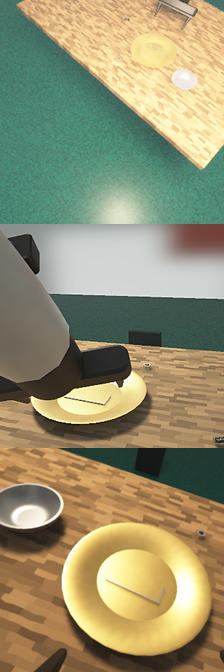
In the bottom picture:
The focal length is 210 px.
So how far away from us is the plate @ (143, 573) in this picture (mm)? Leave out the unit.
Answer:
264
So how far away from us is the bowl @ (26, 507) in this picture (mm)? Leave out the unit.
Answer:
317
So how far away from us is the spot at pixel (127, 629) in this picture (mm)? Leave out the unit.
Answer:
215
So how far away from us is the hex key @ (138, 593) in this picture (mm)? Leave out the unit.
Answer:
244
So how far away from us is the nut @ (200, 534) in this picture (mm)? Leave out the unit.
Answer:
322
